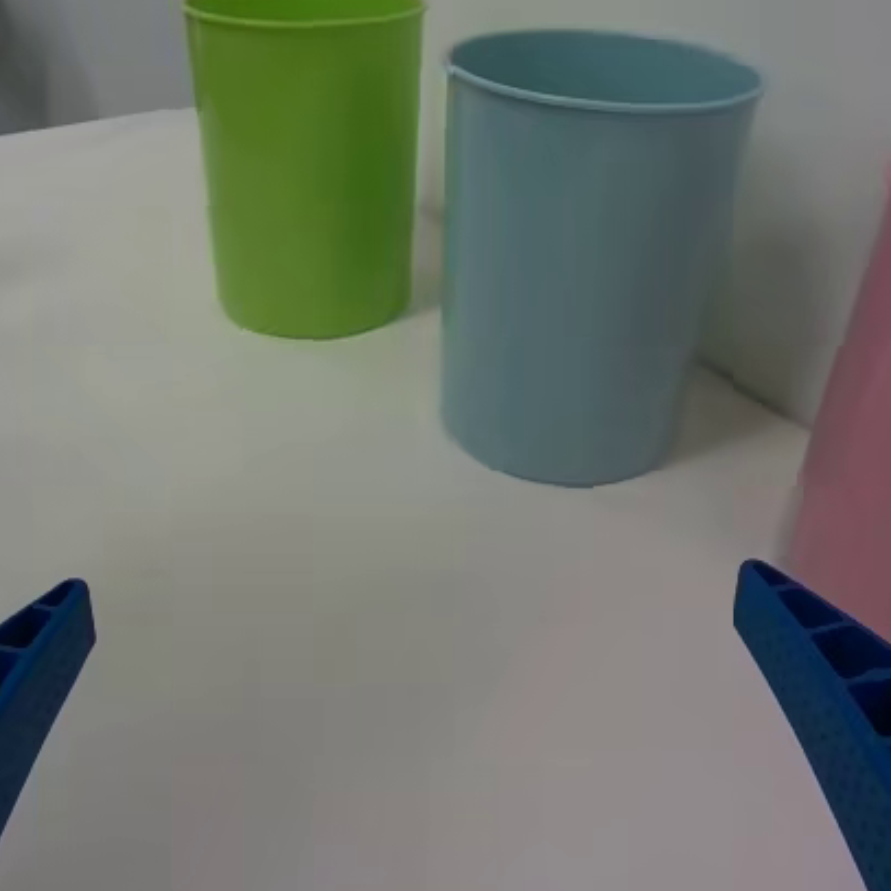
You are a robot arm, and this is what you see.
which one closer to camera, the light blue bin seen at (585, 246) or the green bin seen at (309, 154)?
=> The light blue bin.
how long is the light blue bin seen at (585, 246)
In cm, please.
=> ~26.6cm.
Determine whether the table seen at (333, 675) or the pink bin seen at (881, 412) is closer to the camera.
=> The pink bin.
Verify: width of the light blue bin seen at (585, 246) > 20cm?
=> No.
